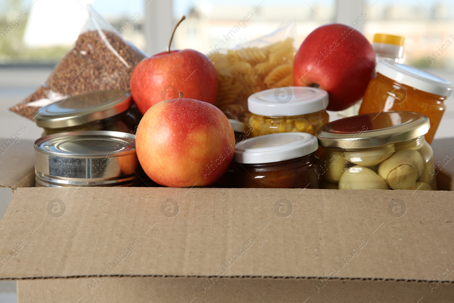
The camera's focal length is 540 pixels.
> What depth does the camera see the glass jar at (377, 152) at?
around 42.1 centimeters
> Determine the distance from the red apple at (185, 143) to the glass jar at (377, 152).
around 15.0 centimeters
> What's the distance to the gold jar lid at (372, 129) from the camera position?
around 42.8 centimeters
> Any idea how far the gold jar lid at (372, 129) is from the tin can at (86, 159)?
around 22.3 centimeters
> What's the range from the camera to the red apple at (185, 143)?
around 40.3 centimeters
